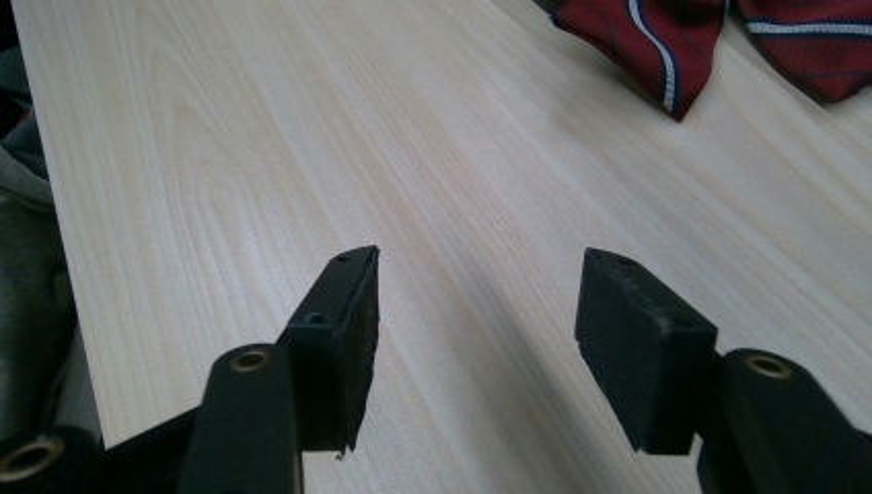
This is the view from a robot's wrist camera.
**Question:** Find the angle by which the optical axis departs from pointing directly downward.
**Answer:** 23°

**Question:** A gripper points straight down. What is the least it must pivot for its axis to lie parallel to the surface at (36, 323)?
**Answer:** 2°

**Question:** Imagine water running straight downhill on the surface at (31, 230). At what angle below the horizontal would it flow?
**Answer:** 77°

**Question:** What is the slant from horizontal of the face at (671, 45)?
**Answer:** 29°

